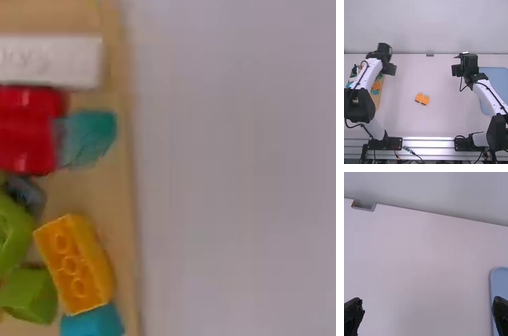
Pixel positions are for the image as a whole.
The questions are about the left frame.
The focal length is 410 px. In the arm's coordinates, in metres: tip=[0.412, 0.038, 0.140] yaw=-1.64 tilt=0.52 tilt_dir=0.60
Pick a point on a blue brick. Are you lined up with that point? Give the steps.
Blue brick: pixel (91, 332)
Where the gripper would land: (269, 221)
Offset right in the image ≈ -0.111 m
Offset up in the image ≈ -0.075 m
Image right, in the arm's axes = (cos(yaw), sin(yaw)) = (cos(-1.64), sin(-1.64)) = (-0.069, -0.998)
Image up, in the arm's axes = (-sin(yaw), cos(yaw)) = (0.998, -0.069)
Move = offset right * image right + offset up * image up = -0.111 * (-0.069, -0.998) + (-0.075) * (0.998, -0.069) = (-0.067, 0.116) m
Target = tip + move = (0.412, 0.038) + (-0.067, 0.116) = (0.345, 0.154) m
Length of the move = sqrt((-0.067)^2 + 0.116^2) = 0.134 m
Lined up (within 0.02 m)? 0.134 >= 0.02, so no
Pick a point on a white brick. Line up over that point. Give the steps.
White brick: pixel (40, 61)
Where the gripper would land: (269, 221)
Offset right in the image ≈ -0.148 m
Offset up in the image ≈ 0.105 m
Image right, in the arm's axes = (cos(yaw), sin(yaw)) = (cos(-1.64), sin(-1.64)) = (-0.069, -0.998)
Image up, in the arm's axes = (-sin(yaw), cos(yaw)) = (0.998, -0.069)
Move = offset right * image right + offset up * image up = -0.148 * (-0.069, -0.998) + 0.105 * (0.998, -0.069) = (0.115, 0.140) m
Target = tip + move = (0.412, 0.038) + (0.115, 0.140) = (0.527, 0.178) m
Length of the move = sqrt(0.115^2 + 0.140^2) = 0.181 m
Already lined up (within 0.02 m)? 0.181 >= 0.02, so no
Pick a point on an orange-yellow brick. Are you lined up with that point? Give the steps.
Orange-yellow brick: pixel (75, 263)
Where the gripper would land: (269, 221)
Offset right in the image ≈ -0.123 m
Offset up in the image ≈ -0.030 m
Image right, in the arm's axes = (cos(yaw), sin(yaw)) = (cos(-1.64), sin(-1.64)) = (-0.069, -0.998)
Image up, in the arm's axes = (-sin(yaw), cos(yaw)) = (0.998, -0.069)
Move = offset right * image right + offset up * image up = -0.123 * (-0.069, -0.998) + (-0.030) * (0.998, -0.069) = (-0.021, 0.125) m
Target = tip + move = (0.412, 0.038) + (-0.021, 0.125) = (0.391, 0.163) m
Length of the move = sqrt((-0.021)^2 + 0.125^2) = 0.127 m
Lined up (within 0.02 m)? 0.127 >= 0.02, so no
